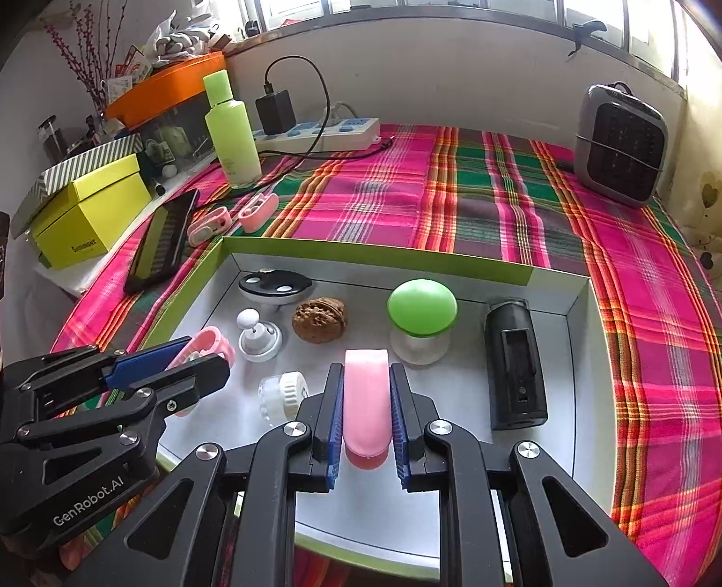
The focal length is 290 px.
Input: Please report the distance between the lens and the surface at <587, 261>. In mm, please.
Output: 173
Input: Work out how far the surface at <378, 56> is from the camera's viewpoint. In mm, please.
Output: 379
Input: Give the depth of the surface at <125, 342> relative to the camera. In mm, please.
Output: 184
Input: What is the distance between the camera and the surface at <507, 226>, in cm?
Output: 20.6
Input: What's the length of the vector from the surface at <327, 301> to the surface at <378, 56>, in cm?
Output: 48.1
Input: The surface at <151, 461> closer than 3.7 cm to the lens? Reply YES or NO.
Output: NO.
